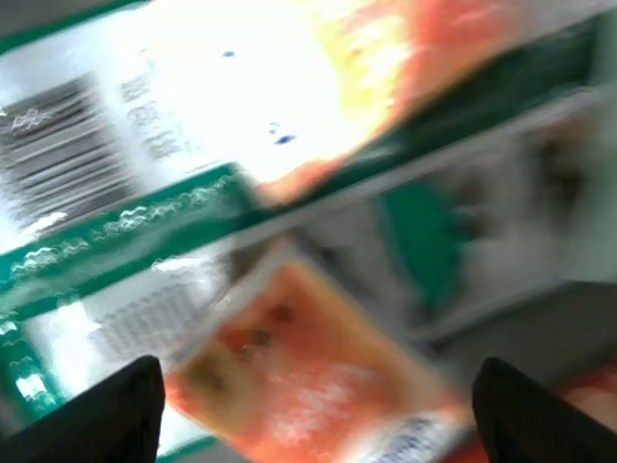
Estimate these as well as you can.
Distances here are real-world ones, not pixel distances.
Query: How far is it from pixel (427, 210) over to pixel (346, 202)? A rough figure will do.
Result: About 1 inch
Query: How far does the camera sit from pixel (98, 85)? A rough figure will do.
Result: About 5 inches
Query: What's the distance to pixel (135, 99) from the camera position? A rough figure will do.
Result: About 5 inches
